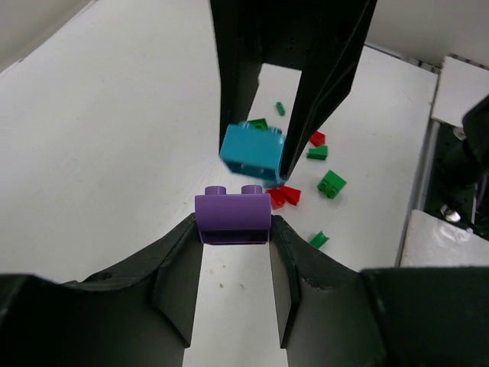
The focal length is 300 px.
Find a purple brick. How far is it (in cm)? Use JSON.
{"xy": [237, 218], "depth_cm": 12.5}
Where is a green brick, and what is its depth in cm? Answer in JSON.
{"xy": [331, 183], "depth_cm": 43.5}
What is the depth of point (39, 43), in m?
0.551
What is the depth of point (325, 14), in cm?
13.2
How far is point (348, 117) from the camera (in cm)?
53.5
